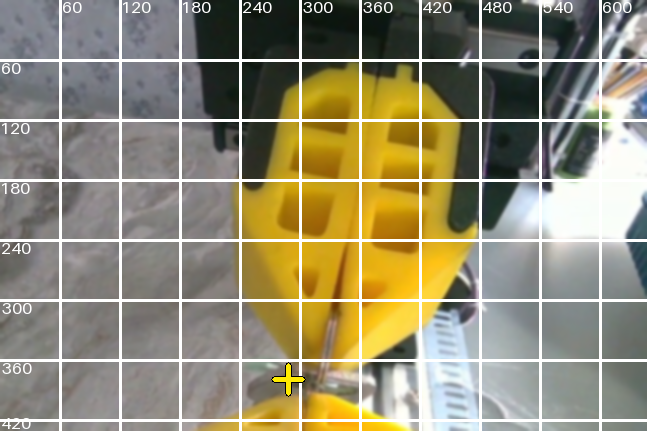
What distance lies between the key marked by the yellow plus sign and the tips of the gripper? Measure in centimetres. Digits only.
0.9
